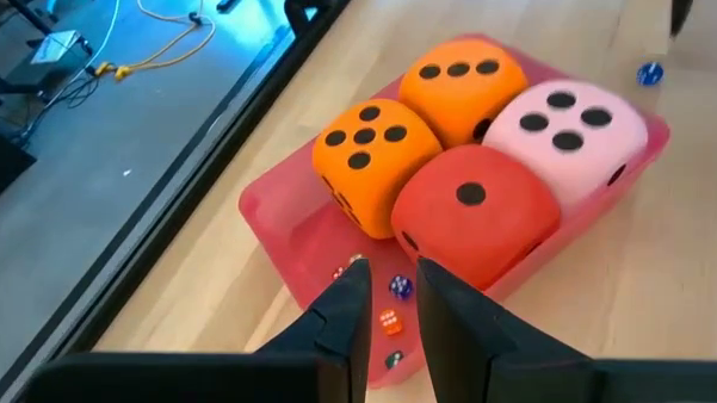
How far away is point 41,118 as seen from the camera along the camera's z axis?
7.481 feet

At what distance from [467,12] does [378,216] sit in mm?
373

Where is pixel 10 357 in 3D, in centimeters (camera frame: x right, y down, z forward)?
(-128.4, 57.4, 137.9)

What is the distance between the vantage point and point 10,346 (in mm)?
1408

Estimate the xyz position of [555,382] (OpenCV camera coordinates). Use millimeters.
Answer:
(22, 20, 42)

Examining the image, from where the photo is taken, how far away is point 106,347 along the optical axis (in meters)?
0.348

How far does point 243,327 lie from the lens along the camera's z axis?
32.7 cm

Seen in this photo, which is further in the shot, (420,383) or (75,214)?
(75,214)

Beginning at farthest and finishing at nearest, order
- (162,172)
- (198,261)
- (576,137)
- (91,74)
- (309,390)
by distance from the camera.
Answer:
(91,74)
(162,172)
(198,261)
(576,137)
(309,390)

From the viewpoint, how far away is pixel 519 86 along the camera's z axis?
28.6 cm

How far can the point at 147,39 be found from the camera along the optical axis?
2407 millimetres

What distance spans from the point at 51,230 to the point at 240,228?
1827 millimetres

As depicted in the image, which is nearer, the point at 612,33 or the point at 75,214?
the point at 612,33

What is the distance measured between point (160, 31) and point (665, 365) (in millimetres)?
2929

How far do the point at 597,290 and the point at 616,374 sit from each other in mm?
285

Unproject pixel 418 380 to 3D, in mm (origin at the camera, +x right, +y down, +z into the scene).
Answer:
(42, 126, 268)

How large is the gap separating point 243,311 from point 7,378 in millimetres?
1585

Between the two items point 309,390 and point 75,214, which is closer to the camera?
point 309,390

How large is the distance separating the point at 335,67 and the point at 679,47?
369 millimetres

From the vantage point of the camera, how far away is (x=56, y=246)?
164.7 cm

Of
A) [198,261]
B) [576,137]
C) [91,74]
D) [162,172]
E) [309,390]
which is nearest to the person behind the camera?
[309,390]

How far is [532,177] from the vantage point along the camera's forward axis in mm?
235

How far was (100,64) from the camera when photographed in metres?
2.393
